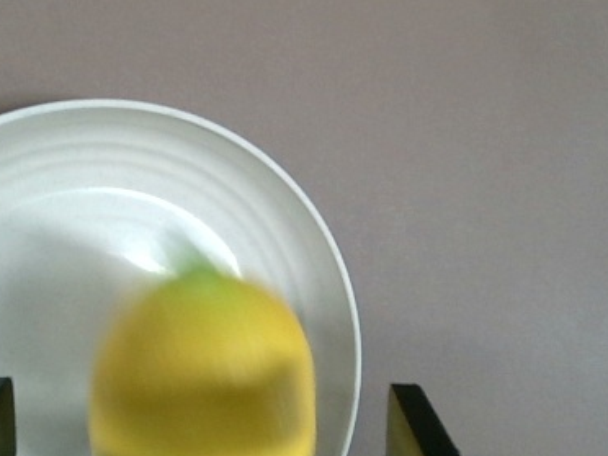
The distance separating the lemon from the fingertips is 0.006 m.
